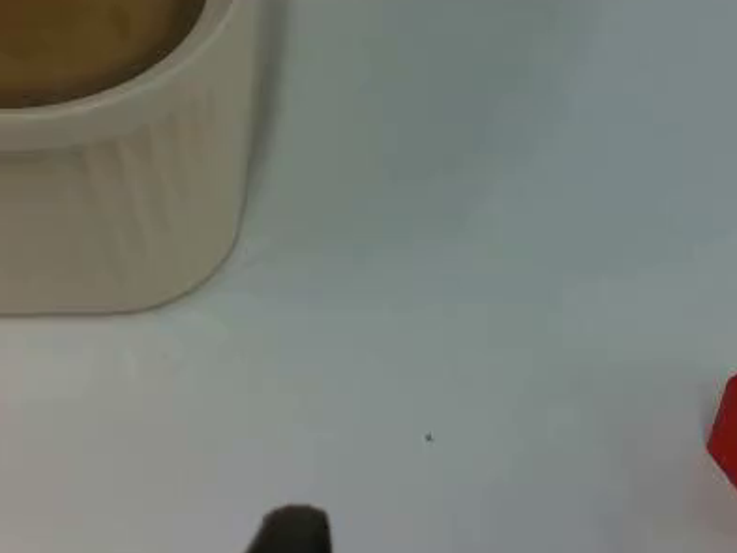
What's the depth of the surface at x=293, y=263 in this frame? Measure in cm.

51.6cm

Report the depth value at the surface at x=145, y=27. Measure in cm.

40.4cm

what's the real distance the surface at x=45, y=490 to the surface at x=145, y=27
Measure in cm.

18.2cm

is the surface at x=364, y=312 more distant from the lens than the surface at x=484, y=17

no

